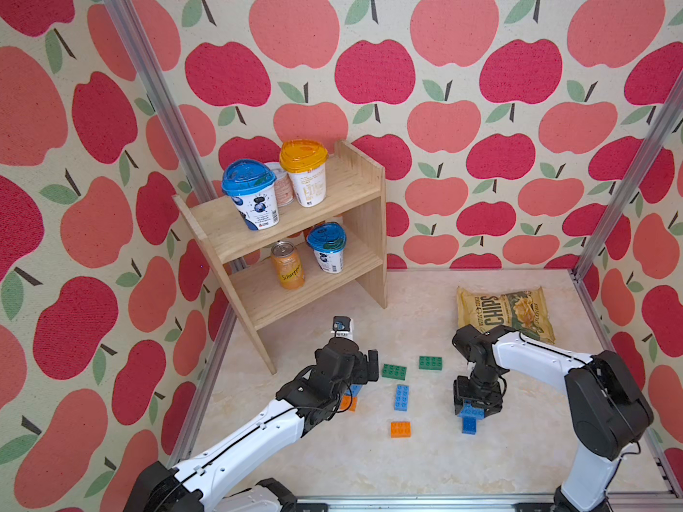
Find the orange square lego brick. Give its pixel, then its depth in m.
(398, 429), 0.871 m
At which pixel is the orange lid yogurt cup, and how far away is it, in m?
(309, 188), 0.722 m
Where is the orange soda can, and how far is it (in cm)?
(287, 262), 81.8 cm
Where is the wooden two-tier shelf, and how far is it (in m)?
(356, 204), 0.785 m
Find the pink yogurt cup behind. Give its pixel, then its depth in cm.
(287, 198), 76.0 cm
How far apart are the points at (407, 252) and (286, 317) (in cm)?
51.8
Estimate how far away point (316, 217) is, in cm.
74.3
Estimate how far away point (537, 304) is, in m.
1.072
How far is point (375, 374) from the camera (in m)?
0.763
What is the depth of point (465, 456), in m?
0.849
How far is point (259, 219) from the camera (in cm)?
68.7
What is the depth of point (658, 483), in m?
0.812
